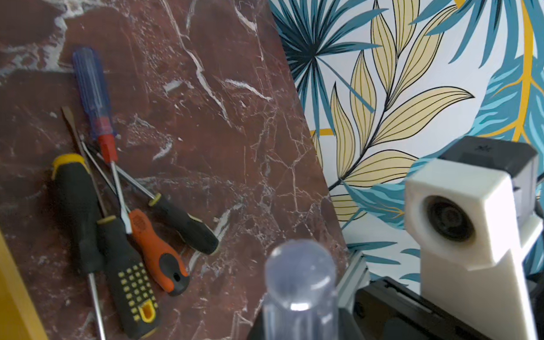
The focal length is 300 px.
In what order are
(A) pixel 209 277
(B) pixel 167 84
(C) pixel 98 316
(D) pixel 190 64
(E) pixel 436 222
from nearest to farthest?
(E) pixel 436 222 < (C) pixel 98 316 < (A) pixel 209 277 < (B) pixel 167 84 < (D) pixel 190 64

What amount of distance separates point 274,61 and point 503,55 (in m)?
0.45

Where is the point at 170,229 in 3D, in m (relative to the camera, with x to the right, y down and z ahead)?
(-0.103, 0.056, 0.325)

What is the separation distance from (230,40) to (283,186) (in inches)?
9.96

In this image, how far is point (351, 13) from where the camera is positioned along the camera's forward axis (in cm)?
65.0

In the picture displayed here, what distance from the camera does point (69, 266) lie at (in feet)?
0.82

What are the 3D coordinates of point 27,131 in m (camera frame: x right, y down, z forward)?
(-0.187, -0.029, 0.249)

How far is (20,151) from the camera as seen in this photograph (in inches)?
9.54

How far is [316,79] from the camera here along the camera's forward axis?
72.0cm

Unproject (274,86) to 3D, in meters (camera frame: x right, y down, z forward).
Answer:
(0.009, -0.160, 0.598)

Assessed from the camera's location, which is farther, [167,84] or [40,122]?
[167,84]

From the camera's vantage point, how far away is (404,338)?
12.8cm

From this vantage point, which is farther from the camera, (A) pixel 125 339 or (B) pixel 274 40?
(B) pixel 274 40

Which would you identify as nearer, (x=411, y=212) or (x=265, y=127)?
(x=411, y=212)

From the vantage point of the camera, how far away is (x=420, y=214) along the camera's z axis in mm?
111

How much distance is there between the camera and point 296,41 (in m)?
0.73

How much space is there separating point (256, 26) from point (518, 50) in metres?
0.51

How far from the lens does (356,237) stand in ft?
2.39

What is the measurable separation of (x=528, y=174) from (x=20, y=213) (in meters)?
0.30

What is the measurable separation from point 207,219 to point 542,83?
24.15 inches

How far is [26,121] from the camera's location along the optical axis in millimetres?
250

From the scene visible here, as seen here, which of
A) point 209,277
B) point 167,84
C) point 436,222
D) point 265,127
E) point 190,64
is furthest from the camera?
point 265,127

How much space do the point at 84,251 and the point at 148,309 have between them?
6.6 centimetres
